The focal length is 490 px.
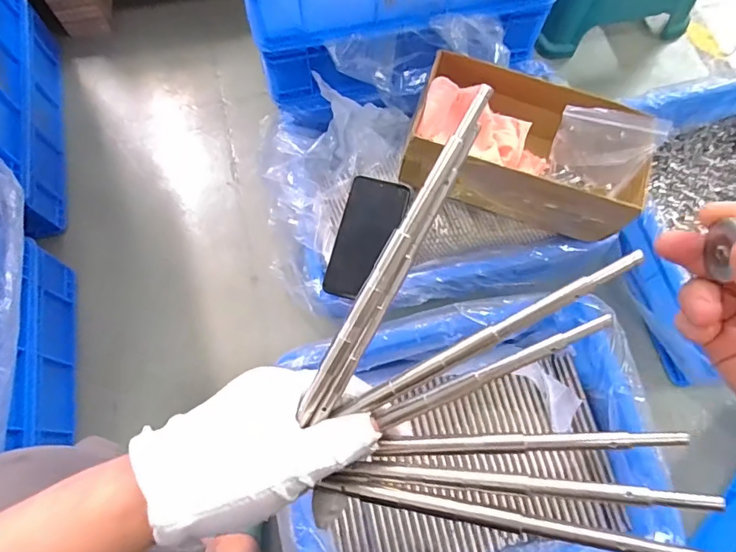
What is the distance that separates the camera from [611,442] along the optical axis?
0.220 m

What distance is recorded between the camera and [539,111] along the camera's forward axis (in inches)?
25.49

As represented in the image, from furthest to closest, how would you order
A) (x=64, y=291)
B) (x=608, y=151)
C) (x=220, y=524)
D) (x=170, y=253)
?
(x=170, y=253)
(x=64, y=291)
(x=608, y=151)
(x=220, y=524)

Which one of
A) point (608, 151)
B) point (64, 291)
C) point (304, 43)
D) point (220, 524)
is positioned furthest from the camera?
point (64, 291)

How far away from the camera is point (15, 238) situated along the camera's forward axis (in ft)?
1.760

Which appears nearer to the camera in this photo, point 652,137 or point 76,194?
point 652,137

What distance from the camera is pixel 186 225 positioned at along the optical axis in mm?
808

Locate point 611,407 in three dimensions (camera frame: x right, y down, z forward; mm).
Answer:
(282, 152, 568)

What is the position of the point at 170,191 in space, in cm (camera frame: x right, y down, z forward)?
(-33.7, -14.4, 83.6)

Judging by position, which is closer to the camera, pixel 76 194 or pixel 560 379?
pixel 560 379

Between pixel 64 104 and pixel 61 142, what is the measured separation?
6.9 centimetres

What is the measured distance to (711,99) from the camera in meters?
0.733

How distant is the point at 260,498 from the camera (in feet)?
0.679

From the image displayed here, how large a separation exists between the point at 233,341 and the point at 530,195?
474mm

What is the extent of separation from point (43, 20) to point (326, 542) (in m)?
0.939

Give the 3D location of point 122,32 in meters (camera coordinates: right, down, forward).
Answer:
(-0.491, -0.487, 0.979)

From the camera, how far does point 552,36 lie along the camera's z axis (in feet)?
2.845

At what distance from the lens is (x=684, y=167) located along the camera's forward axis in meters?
0.785

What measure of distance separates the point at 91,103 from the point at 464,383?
88.6cm

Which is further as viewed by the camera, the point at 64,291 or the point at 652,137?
the point at 64,291

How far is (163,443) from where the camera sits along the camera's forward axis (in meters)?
0.225

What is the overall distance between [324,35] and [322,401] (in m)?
0.534

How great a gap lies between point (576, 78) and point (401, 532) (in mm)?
763
